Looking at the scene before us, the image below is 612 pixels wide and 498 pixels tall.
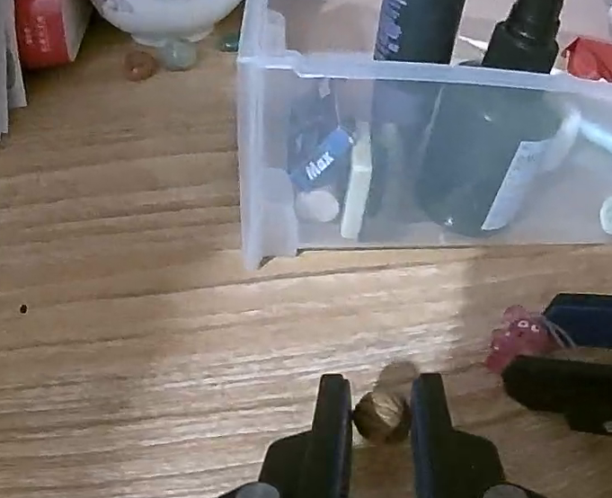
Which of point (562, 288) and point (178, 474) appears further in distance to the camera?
point (562, 288)

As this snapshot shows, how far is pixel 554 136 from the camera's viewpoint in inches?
6.01

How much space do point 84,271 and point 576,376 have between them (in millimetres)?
157

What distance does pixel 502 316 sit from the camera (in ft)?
0.571

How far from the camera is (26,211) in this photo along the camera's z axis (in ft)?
0.646

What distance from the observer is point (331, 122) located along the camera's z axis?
0.144m

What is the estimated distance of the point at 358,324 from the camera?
0.171 m

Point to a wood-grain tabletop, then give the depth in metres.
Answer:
(43, 356), 0.156 metres

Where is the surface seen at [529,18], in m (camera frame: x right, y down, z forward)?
(0.063, -0.068, 0.141)

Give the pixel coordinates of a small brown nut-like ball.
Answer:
(382,419)

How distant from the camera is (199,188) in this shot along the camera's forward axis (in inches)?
8.24

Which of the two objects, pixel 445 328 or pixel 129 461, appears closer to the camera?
pixel 129 461

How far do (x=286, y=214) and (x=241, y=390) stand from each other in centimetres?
5.5

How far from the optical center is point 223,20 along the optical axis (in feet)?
0.975

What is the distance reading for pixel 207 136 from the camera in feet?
0.763

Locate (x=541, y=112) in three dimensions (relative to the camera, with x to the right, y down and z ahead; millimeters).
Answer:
(67, -40, 145)

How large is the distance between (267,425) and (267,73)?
0.092 metres

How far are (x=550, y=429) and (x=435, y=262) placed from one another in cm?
7.0

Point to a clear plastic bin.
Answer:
(286, 158)

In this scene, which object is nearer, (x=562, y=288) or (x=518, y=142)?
(x=518, y=142)
